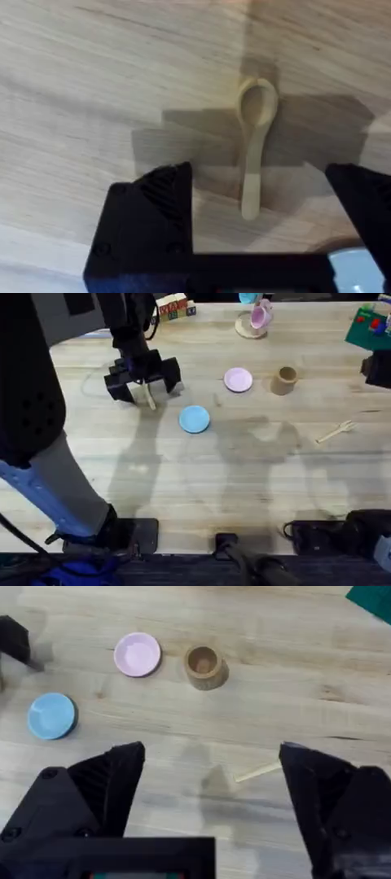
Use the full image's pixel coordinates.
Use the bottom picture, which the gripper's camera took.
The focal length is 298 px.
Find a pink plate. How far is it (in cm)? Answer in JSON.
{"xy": [138, 653], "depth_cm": 50.7}
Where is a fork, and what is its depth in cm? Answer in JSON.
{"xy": [257, 773], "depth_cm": 46.2}
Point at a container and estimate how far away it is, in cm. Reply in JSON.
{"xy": [204, 665], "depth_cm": 47.7}
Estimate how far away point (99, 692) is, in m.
0.504
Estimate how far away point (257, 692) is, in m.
0.488
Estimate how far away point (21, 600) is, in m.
0.545
